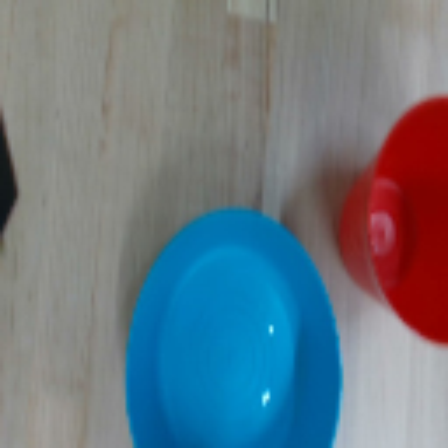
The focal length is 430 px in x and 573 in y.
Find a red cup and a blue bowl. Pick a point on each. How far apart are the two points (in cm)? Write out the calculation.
Red cup: pixel (393, 229), depth ≈ 27.9 cm
Blue bowl: pixel (232, 341), depth ≈ 27.3 cm
Gap across the image ≈ 11.6 cm
Depth gap = 27.9 - 27.3 = 0.6 cm
Distance = √(gap across the image² + depth gap²) = √(11.6² + 0.6²) = 11.6 cm
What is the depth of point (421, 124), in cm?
23.0
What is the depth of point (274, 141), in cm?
28.0
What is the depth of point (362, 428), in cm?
27.0
